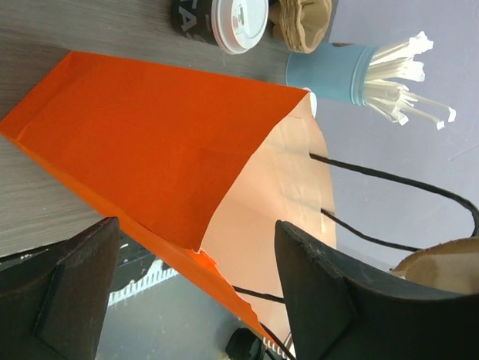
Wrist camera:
How far should the end effector advance along its axis to be level with the white sip lid at (241, 8)? Give it in mm.

298

The distance from the gripper fingertips to the bag at (177, 145) is what? Give it in mm.

62

How far left or right of the fingertips is the white sip lid at (241, 8)? Give it in mm. Count right as positive.

47

